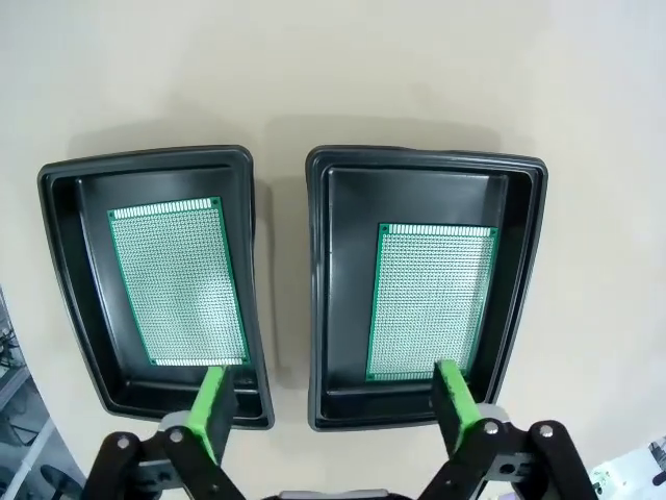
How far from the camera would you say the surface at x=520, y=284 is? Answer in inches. 8.5 in
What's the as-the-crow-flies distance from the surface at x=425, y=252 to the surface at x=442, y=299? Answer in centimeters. 3.8 cm
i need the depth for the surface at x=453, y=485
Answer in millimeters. 78 mm
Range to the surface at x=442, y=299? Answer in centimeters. 24.8 cm
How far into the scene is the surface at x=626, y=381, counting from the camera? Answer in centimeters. 30.6 cm
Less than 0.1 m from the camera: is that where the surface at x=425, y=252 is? No
